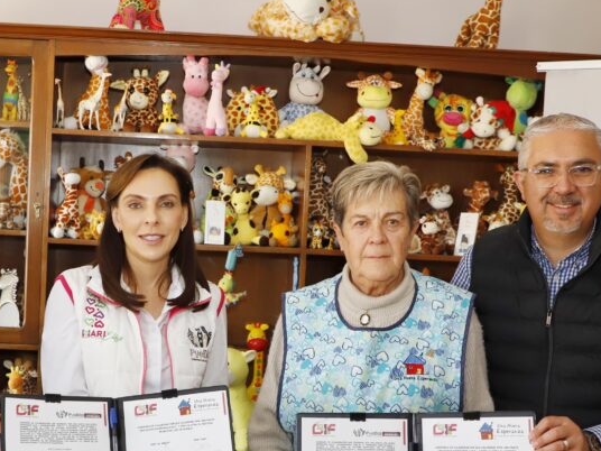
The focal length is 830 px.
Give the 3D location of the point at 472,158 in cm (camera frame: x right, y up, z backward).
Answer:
(74, 29, -372)

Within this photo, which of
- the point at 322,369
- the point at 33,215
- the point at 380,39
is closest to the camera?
the point at 322,369

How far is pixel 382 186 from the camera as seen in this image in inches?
68.8

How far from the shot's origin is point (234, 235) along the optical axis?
3413 millimetres

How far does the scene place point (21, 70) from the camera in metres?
3.20

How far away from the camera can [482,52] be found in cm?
341

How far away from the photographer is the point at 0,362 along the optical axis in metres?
3.24

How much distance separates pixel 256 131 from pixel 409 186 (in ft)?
5.39

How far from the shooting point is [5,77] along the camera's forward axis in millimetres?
3212

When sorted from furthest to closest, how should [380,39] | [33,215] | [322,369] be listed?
1. [380,39]
2. [33,215]
3. [322,369]

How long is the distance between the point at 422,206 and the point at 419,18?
0.86m

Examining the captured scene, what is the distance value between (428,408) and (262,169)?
1924 millimetres

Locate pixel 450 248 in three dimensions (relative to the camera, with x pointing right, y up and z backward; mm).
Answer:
(631, -99, -3633)

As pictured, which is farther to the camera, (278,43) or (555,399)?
(278,43)

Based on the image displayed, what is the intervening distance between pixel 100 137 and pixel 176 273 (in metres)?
1.47

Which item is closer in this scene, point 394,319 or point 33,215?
point 394,319

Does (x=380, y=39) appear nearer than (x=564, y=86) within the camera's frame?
No

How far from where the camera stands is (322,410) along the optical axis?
172cm

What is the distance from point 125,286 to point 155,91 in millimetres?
1646

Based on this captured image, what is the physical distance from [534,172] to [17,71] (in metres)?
2.12

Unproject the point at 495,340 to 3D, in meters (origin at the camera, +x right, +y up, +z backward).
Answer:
(0.43, -0.26, -1.92)

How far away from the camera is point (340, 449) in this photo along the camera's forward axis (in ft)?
5.15

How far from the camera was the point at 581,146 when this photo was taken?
74.9 inches
